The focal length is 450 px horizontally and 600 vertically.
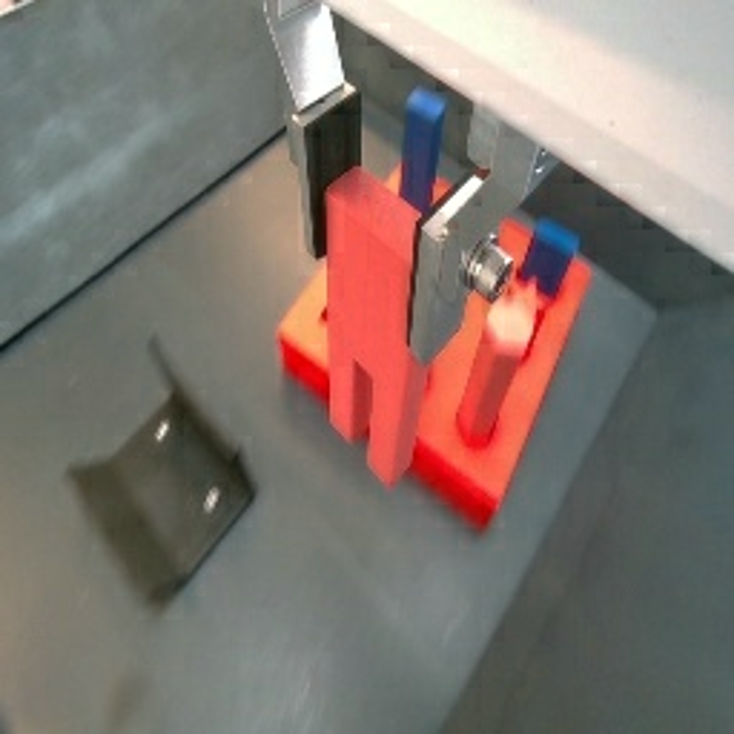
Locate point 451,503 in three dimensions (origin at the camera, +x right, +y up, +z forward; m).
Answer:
(0.084, -0.093, 0.405)

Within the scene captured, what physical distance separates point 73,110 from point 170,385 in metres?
0.28

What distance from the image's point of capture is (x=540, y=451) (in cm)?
42.8

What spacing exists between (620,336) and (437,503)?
0.26 meters

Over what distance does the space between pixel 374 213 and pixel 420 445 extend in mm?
269

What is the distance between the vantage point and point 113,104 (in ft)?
1.69

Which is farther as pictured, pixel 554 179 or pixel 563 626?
pixel 554 179

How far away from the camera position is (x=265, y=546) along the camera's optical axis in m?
0.39

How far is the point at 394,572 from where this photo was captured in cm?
38.1

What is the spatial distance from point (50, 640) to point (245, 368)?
23.6 cm

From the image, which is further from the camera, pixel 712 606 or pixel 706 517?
pixel 706 517

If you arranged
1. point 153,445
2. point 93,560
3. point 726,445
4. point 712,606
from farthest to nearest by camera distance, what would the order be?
point 153,445, point 93,560, point 726,445, point 712,606

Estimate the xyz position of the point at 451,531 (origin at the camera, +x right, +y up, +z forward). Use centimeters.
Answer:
(8.2, -11.0, 39.5)

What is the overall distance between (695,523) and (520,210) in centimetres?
34.2

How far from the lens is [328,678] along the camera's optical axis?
0.35 metres

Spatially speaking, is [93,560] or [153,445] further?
[153,445]

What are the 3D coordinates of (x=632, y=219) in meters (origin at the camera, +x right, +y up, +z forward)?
(0.296, 0.120, 0.480)

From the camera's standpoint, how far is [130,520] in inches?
14.91

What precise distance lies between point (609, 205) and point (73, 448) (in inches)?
23.12

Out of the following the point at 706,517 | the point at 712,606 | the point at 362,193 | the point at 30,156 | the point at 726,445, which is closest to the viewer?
the point at 362,193

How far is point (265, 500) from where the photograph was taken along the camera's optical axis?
406 mm

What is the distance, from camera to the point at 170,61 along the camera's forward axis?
54.7cm

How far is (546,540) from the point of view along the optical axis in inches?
15.24
